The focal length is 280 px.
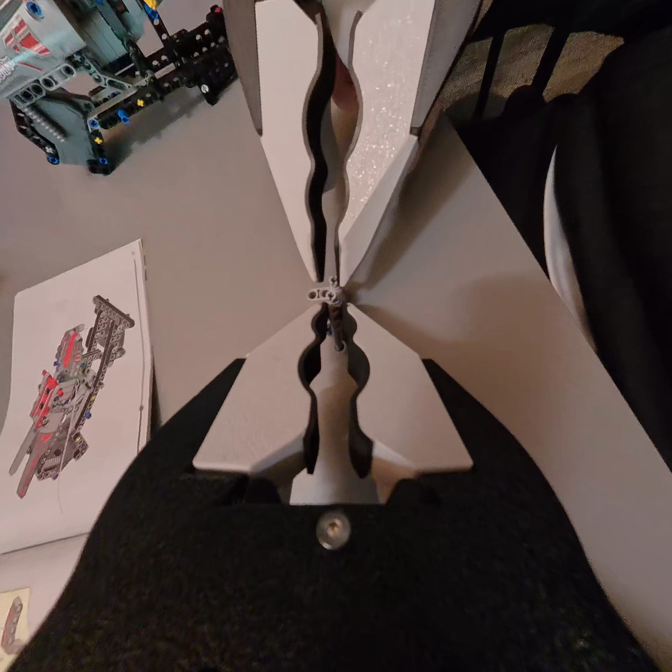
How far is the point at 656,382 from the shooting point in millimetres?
136

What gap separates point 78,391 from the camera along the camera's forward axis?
0.652 feet

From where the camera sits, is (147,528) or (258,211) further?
(258,211)

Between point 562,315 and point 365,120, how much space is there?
12.9 centimetres

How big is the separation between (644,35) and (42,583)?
0.466 metres

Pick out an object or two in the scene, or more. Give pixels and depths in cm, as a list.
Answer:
- light grey connector (320, 294): 14.7 cm
- grey table (218, 203): 20.9 cm

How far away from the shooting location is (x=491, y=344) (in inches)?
5.73

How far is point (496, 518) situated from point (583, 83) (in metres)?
1.486

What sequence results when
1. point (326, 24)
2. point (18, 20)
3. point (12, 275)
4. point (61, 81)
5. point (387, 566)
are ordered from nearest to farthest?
point (387, 566) < point (326, 24) < point (18, 20) < point (61, 81) < point (12, 275)

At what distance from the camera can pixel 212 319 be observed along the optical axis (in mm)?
188

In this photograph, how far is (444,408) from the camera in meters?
0.079

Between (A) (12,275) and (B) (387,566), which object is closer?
(B) (387,566)

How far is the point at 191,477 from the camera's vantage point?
62 mm

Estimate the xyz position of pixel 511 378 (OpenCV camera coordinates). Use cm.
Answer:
(8.7, 2.1, 14.0)

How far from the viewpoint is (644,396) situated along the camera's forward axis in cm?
13.8

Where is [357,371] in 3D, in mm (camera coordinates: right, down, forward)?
(8, 13, 106)

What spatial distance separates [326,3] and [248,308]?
5.64 inches

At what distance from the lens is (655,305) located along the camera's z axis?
0.136m
